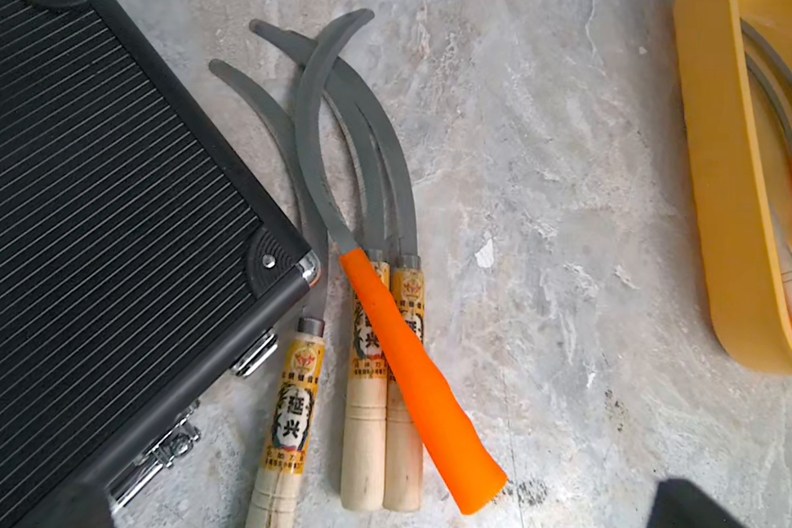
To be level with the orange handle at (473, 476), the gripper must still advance 13.4 centimeters.
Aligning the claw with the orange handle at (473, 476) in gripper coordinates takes 5.0 centimeters right and 17.1 centimeters down.
